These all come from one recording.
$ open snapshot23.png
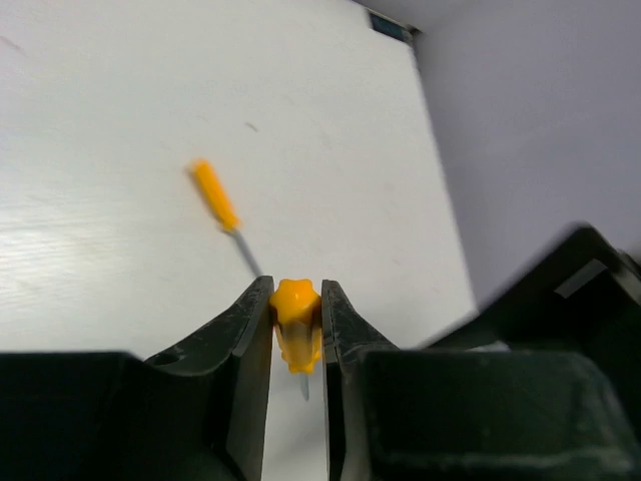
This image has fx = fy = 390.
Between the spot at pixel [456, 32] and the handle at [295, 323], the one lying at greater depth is the spot at pixel [456, 32].
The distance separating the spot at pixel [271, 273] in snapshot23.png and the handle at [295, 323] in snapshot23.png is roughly 28.0 cm.
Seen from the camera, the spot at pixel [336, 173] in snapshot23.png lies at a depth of 49.2 cm.
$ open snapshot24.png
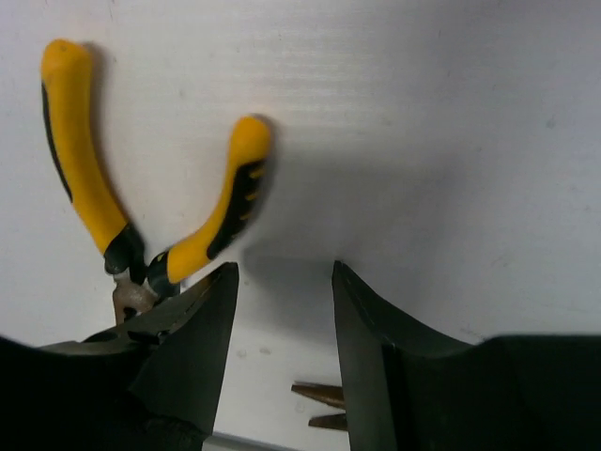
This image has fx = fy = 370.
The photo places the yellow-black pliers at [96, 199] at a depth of 13.8 cm.
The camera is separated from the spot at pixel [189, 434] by 8.5 cm.
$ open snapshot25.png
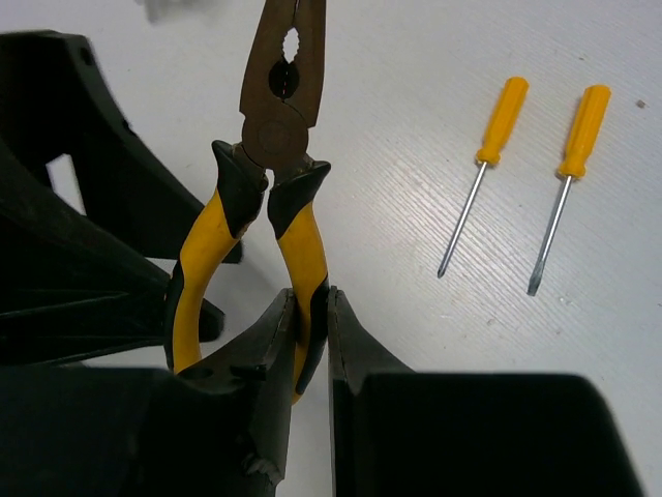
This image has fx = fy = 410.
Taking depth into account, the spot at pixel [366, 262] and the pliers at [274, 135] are 22.8 cm apart.
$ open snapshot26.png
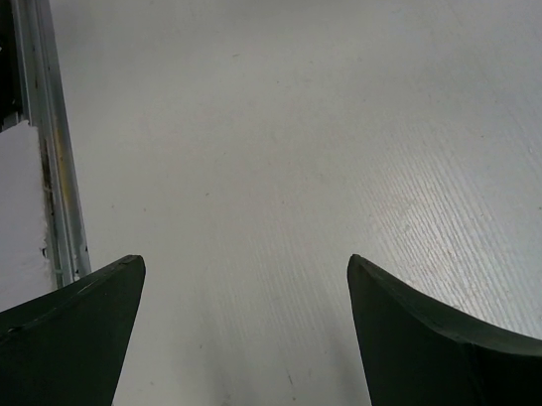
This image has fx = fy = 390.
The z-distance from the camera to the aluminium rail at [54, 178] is 41.3 cm.
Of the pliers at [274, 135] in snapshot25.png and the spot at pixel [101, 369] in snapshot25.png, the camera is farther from the pliers at [274, 135] in snapshot25.png.
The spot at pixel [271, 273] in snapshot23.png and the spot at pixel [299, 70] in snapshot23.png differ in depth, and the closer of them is the spot at pixel [271, 273] in snapshot23.png.
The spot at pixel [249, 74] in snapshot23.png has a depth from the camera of 42.7 cm.
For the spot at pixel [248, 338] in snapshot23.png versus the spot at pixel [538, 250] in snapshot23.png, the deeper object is the spot at pixel [538, 250] in snapshot23.png.
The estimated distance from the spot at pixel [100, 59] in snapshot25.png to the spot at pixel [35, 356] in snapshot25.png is 39.9 cm.
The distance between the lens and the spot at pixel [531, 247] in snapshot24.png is 12.3 cm.
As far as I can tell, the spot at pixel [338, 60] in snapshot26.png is 35.4 cm from the camera.
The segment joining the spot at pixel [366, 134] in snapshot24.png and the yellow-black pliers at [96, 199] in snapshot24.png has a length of 10.3 cm.
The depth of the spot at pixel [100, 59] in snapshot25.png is 42.6 cm.
